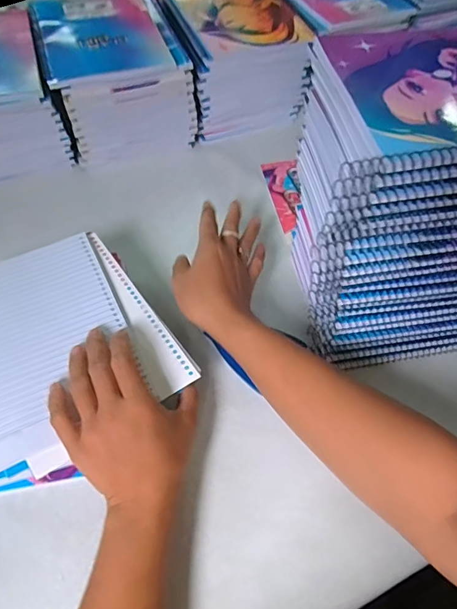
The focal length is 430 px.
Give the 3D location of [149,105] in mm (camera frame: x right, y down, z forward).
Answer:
(-98, -249, 557)

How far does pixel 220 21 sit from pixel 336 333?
0.452 m

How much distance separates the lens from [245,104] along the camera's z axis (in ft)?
1.939

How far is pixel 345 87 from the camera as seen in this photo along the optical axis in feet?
0.962

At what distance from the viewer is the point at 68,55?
0.533 meters

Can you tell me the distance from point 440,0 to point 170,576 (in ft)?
2.682

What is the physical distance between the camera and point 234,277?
1.299 feet

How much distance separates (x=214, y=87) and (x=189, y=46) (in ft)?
0.193

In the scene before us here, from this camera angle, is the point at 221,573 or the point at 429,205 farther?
the point at 221,573

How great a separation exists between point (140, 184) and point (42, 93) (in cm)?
15.4

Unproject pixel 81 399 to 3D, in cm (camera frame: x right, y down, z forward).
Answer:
(-11.2, 7.3, 33.2)

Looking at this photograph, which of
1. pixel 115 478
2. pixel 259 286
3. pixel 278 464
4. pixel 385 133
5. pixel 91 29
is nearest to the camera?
pixel 385 133

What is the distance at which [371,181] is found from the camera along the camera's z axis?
264mm

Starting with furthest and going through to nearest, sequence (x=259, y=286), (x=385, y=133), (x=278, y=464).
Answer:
1. (x=259, y=286)
2. (x=278, y=464)
3. (x=385, y=133)

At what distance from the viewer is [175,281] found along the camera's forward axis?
39.6 centimetres

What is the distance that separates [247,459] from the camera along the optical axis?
377mm

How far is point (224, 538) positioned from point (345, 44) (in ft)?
1.280

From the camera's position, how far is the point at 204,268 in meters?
0.386

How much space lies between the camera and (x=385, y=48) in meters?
0.322

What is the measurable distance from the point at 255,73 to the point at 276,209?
175 mm

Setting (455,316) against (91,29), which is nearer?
(455,316)

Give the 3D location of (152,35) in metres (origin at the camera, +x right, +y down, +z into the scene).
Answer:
(-0.095, -0.336, 0.558)

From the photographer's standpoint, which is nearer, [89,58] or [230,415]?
[230,415]
